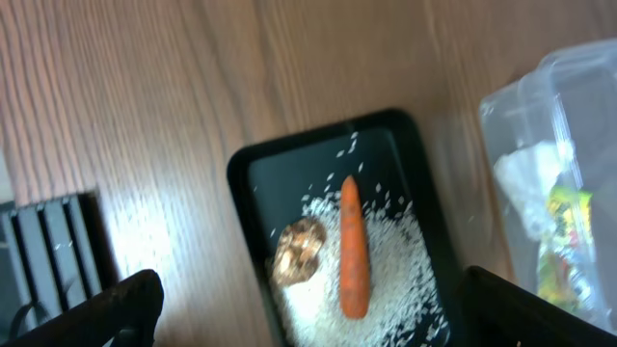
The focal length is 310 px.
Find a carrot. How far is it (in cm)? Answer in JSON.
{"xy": [354, 289], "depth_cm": 29.4}
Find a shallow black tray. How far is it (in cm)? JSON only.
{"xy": [277, 167], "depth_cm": 31.6}
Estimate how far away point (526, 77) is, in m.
0.290
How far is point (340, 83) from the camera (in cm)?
33.4
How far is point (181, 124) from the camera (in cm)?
30.5
